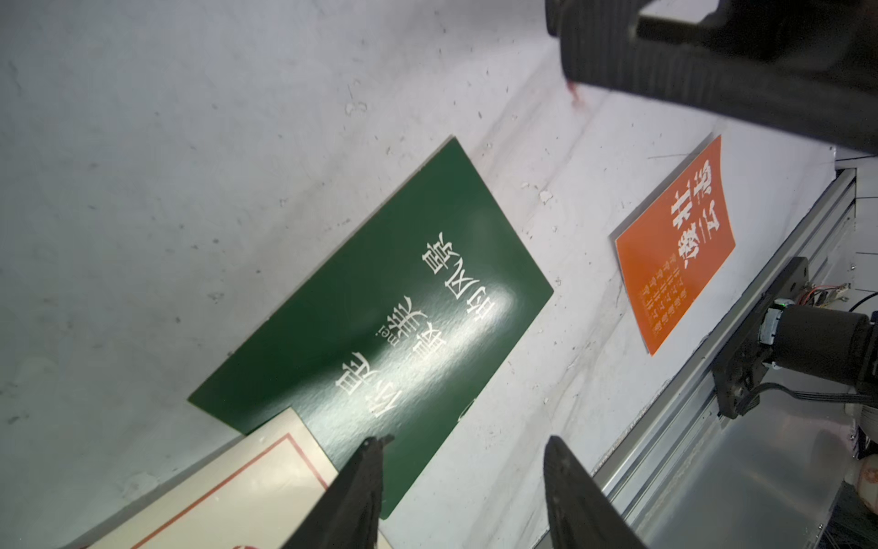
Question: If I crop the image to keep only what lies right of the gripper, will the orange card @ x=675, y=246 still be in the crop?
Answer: yes

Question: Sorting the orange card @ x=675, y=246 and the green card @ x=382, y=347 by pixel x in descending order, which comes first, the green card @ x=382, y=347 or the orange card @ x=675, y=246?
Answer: the orange card

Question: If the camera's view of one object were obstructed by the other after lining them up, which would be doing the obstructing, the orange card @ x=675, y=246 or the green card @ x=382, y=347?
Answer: the green card

